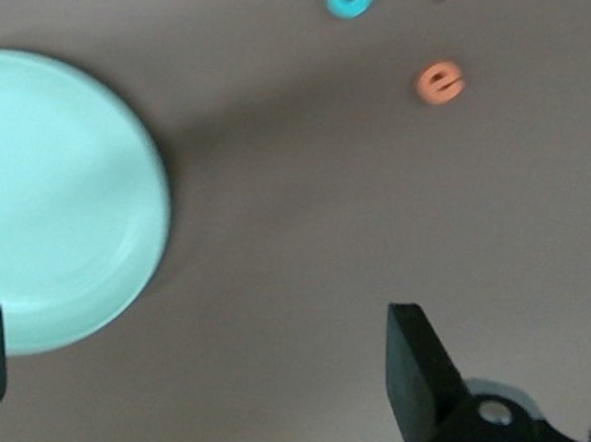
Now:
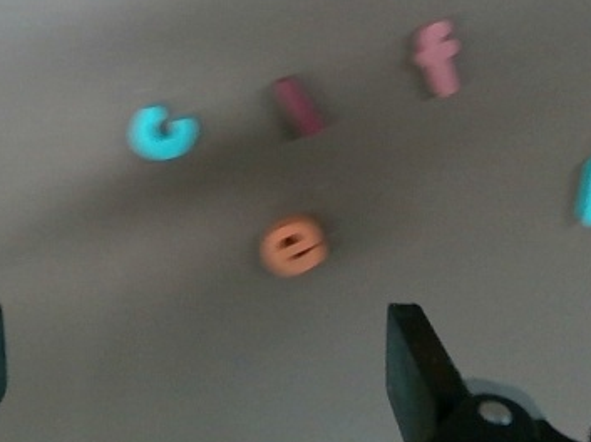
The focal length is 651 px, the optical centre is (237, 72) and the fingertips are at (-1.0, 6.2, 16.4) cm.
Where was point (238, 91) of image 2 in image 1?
out of view
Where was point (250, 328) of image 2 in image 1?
[408, 145]
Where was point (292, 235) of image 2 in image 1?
[439, 72]
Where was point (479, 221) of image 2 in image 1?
[574, 61]
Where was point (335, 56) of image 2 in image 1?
out of view
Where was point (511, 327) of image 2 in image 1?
out of view
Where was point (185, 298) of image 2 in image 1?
[362, 122]
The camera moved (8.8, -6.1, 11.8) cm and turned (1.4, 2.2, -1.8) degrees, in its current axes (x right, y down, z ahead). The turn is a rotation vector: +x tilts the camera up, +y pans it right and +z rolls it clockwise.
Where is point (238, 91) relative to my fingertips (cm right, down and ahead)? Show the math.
Match in image 1: out of view, so can't triangulate
Depth: about 28.5 cm
Right of the camera = (x - centre x) * depth / focal length = (238 - 237) * 28.5 / 651 = 0.0 cm
Down from the camera = (y - centre y) * depth / focal length = (91 - 72) * 28.5 / 651 = 0.8 cm
From the fingertips = (right, down, depth) - fingertips = (0.0, 0.8, 28.5) - (-1.0, 6.2, 16.4) = (1.0, -5.4, 12.1) cm
Is that point where the fingertips would close? no
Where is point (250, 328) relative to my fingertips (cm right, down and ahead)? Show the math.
Match in image 1: (408, 145)
Lens distortion: small
With the camera's turn undone = (408, 145) rotated by (-1.4, -2.2, 1.8) degrees = (379, 165)
Shift in y = 165 - 328 = -163 px
Pixels from centre = 165 - 72 = 93 px
Depth = (focal length * move down - pixels from centre * move ahead) / shift = (651 * (-6.1) - 93 * 11.8) / (-163) = (-3971.1 - 1097.4) / (-163) = -5068.5 / (-163) = 31.1 cm
Right of the camera = (x - centre x) * depth / focal length = (250 - 237) * 31.1 / 651 = 0.6 cm
Down from the camera = (y - centre y) * depth / focal length = (328 - 72) * 31.1 / 651 = 12.2 cm
From the fingertips = (right, down, depth) - fingertips = (0.6, 12.2, 31.1) - (-1.0, 6.2, 16.4) = (1.6, 6.0, 14.7) cm
Is that point where the fingertips would close? no
